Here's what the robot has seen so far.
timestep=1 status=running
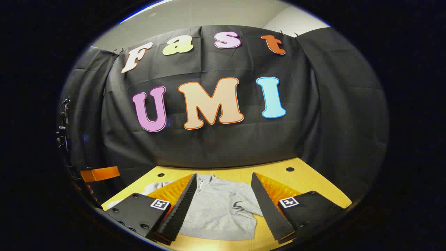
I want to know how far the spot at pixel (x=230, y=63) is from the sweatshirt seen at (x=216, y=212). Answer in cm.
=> 92.6 cm
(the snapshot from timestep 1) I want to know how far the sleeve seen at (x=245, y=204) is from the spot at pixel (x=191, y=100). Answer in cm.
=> 68.3 cm
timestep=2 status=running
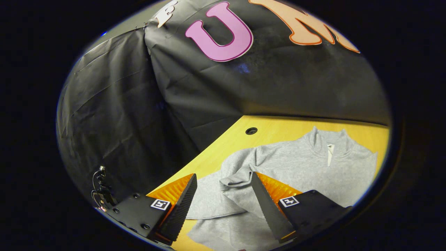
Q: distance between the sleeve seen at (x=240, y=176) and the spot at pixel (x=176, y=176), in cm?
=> 24.2 cm
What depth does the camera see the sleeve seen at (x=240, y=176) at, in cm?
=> 24.1 cm
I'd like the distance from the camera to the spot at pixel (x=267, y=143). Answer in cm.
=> 34.3 cm
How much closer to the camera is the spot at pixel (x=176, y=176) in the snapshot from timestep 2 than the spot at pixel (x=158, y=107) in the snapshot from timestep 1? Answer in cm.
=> 28.7 cm
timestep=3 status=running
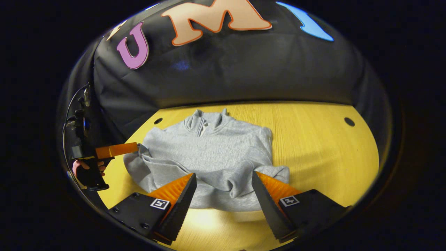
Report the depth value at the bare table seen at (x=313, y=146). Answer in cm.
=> 19.6 cm
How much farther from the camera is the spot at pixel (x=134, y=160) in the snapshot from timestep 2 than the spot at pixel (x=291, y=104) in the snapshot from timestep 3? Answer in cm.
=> 20.2 cm
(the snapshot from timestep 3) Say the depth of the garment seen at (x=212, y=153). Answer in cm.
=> 23.4 cm
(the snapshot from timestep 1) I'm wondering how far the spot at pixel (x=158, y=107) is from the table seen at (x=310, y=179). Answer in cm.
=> 103.2 cm
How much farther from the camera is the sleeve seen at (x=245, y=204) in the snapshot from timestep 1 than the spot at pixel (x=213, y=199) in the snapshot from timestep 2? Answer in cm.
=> 12.7 cm
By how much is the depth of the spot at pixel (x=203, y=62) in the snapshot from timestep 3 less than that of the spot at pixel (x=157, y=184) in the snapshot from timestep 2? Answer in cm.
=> 31.4 cm
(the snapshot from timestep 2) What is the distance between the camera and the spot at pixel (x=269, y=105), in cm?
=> 42.9 cm
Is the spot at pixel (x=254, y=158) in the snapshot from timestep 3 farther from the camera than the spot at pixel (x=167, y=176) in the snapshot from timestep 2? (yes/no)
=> No
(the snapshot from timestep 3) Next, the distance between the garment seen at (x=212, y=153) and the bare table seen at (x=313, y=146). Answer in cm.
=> 24.1 cm
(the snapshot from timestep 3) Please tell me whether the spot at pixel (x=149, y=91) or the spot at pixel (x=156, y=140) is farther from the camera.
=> The spot at pixel (x=149, y=91)
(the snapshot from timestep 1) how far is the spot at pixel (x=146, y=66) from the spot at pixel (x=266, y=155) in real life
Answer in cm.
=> 116.1 cm
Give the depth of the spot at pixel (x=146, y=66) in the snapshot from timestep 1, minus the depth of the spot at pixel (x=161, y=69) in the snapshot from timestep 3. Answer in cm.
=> 19.6 cm
